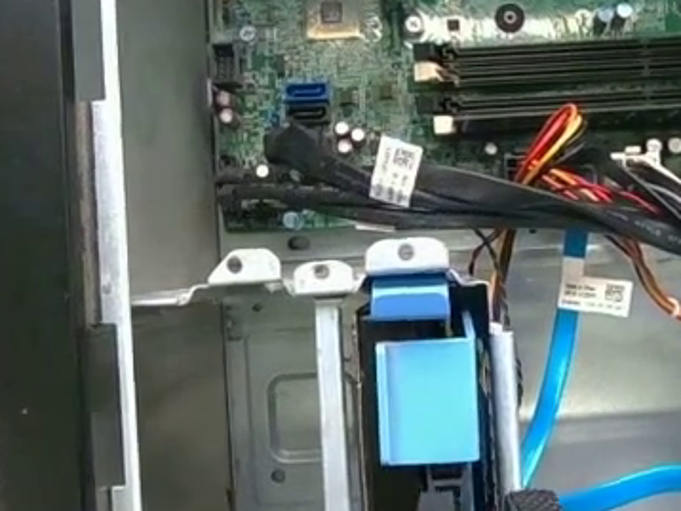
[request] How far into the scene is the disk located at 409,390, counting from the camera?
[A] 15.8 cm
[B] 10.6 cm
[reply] A
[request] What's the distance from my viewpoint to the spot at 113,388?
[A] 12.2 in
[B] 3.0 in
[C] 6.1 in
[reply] C
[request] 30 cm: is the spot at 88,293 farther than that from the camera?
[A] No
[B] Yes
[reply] A
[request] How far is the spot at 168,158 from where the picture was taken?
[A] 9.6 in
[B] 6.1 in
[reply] A
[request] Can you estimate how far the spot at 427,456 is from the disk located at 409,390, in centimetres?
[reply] 1.4 cm.
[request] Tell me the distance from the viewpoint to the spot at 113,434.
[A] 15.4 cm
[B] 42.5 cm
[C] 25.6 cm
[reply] A
